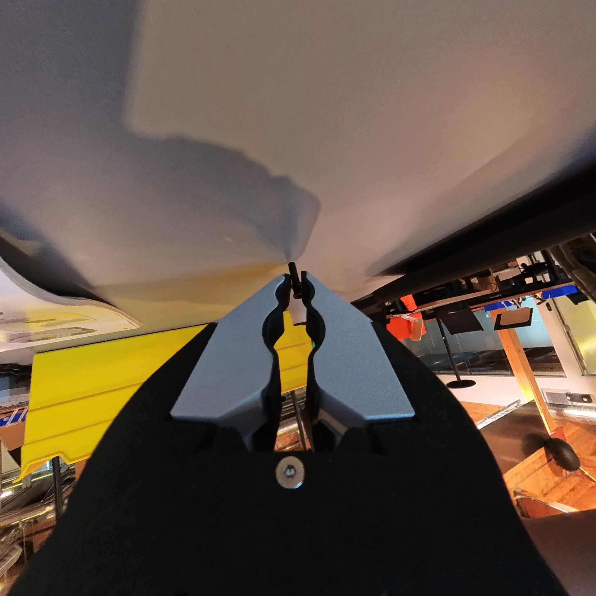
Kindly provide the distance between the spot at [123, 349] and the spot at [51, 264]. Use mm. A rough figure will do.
197

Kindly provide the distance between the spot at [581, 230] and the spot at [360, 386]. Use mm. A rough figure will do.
161

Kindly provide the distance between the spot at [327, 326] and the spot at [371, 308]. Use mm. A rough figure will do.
2439

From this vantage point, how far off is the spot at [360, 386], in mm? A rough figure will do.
71

